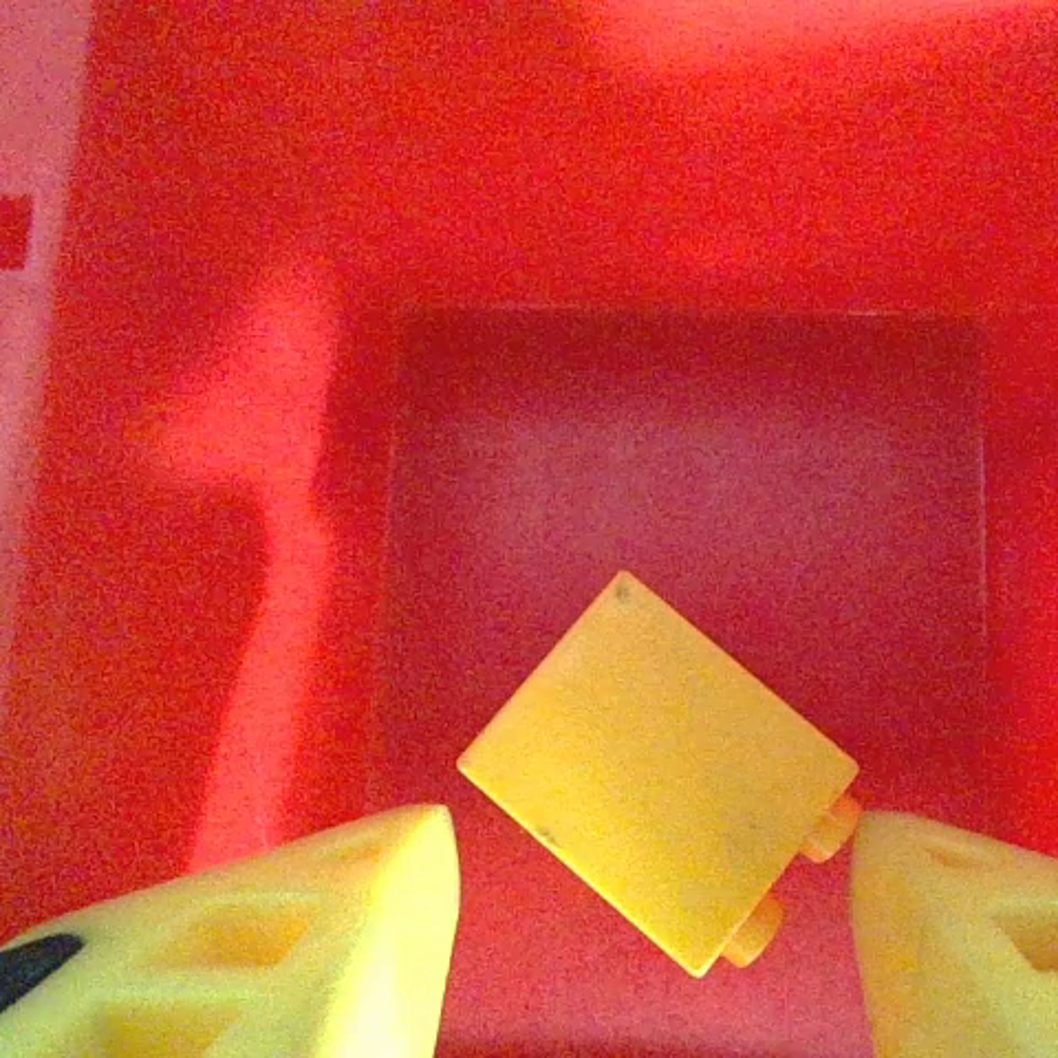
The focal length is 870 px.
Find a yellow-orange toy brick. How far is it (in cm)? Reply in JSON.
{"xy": [657, 768], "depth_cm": 10.5}
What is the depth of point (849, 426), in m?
0.141
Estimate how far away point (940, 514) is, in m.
0.138
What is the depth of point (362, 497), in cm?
13.3
